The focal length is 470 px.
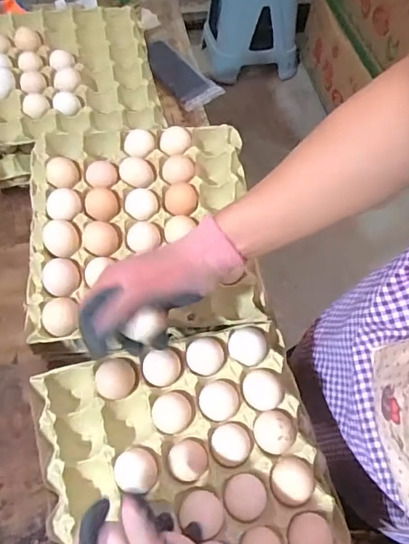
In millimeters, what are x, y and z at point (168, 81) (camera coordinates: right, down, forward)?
(-74, -387, 948)

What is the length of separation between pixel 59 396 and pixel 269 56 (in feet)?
5.825

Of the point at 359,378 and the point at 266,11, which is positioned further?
the point at 266,11

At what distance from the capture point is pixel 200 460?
47.8 cm

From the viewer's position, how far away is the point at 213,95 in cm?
95.9

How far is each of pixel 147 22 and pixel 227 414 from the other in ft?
3.031

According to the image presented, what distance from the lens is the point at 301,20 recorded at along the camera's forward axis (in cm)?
227.0

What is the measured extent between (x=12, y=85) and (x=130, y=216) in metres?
0.325

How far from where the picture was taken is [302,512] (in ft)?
1.517

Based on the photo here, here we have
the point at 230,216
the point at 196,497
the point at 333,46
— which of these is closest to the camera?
the point at 230,216

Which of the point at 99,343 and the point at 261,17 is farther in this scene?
the point at 261,17

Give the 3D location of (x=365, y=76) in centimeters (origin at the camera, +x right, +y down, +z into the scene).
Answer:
(62.6, -76.2, 183.4)

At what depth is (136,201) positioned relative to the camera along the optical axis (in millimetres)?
603

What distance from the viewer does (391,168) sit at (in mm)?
364

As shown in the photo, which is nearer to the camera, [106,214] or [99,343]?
[99,343]

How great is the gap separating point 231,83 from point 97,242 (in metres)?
1.510

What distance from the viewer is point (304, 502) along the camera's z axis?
46.5cm

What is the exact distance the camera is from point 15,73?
0.737 meters

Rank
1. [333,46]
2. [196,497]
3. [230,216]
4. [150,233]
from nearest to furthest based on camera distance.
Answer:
[230,216] < [196,497] < [150,233] < [333,46]

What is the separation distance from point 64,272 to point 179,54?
2.154 ft

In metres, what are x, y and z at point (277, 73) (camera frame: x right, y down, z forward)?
(0.300, -0.820, 1.938)

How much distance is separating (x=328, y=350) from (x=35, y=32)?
0.699 m

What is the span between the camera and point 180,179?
627mm
